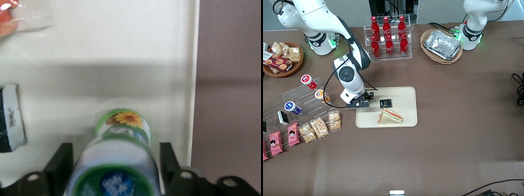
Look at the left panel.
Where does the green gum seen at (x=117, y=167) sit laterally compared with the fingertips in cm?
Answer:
right by 0.2
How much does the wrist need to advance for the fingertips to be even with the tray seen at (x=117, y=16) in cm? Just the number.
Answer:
5.0
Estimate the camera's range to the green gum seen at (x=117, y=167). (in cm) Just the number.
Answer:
12.5
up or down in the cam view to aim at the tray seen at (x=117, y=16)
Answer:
up
